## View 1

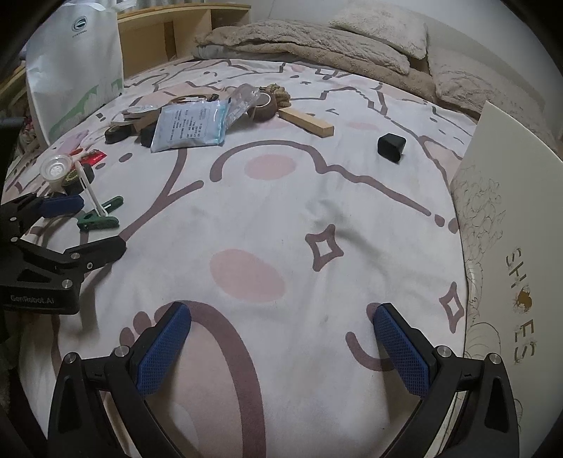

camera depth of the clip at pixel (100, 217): 0.135 meters
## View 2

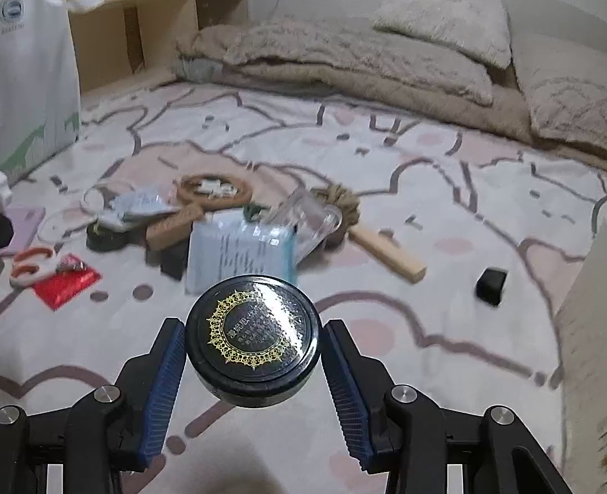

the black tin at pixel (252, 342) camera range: 0.108 meters
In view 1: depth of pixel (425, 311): 0.106 meters
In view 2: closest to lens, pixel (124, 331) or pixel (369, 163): Pixel (124, 331)
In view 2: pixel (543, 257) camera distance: 0.338 meters
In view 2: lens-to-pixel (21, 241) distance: 0.304 meters
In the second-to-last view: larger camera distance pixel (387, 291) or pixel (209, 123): Pixel (209, 123)
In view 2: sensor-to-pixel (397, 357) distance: 0.243 meters
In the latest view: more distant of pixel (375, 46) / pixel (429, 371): Pixel (375, 46)
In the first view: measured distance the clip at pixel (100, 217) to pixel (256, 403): 0.180 meters
